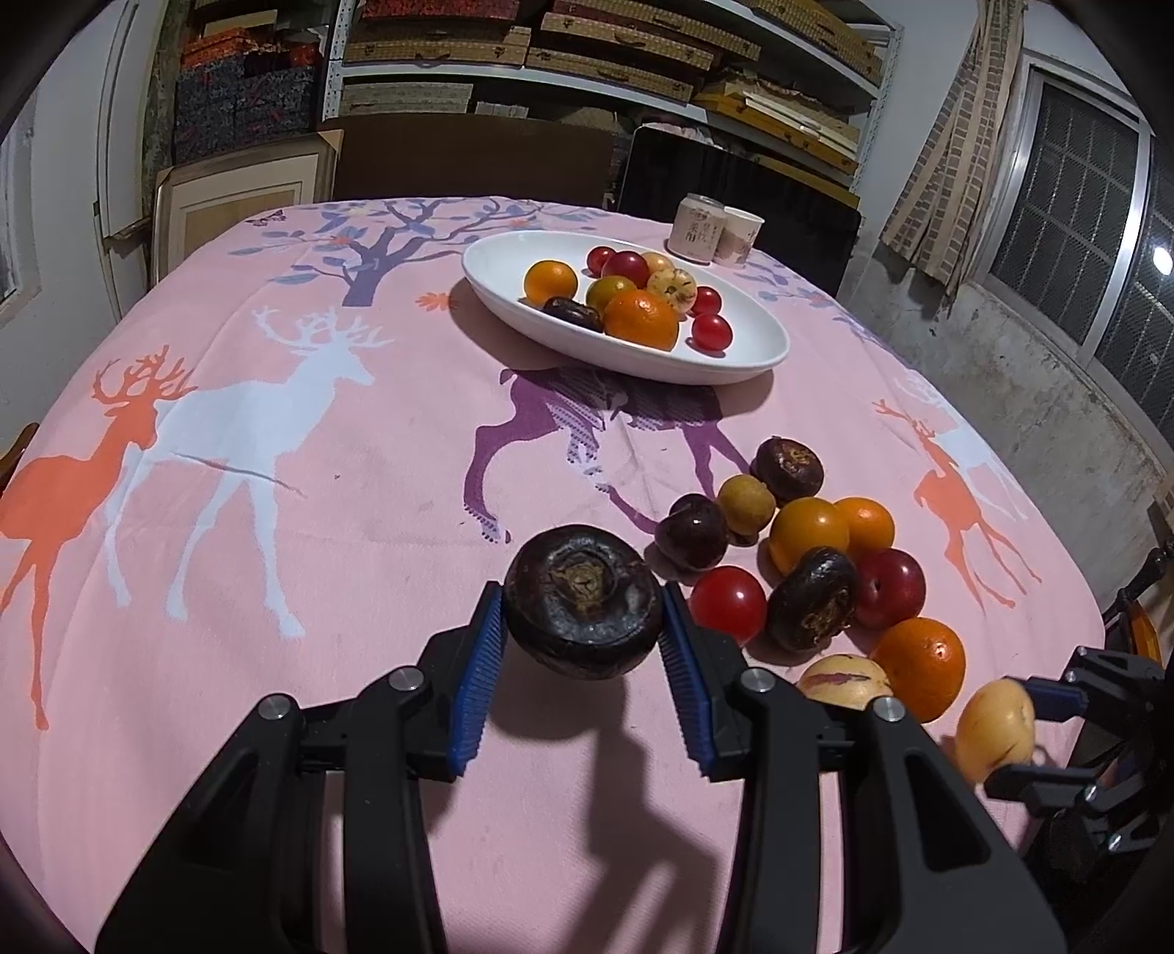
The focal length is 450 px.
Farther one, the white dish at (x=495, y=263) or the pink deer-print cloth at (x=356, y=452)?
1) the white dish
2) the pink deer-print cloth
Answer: 1) the white dish
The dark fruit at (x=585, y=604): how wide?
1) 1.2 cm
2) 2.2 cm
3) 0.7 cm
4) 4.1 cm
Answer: 4) 4.1 cm
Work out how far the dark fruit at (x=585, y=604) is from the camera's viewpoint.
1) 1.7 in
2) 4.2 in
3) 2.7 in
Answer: 2) 4.2 in
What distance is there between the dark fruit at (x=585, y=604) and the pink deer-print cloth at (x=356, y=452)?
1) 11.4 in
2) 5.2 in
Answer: 2) 5.2 in
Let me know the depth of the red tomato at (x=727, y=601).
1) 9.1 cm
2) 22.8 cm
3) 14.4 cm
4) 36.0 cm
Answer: 3) 14.4 cm
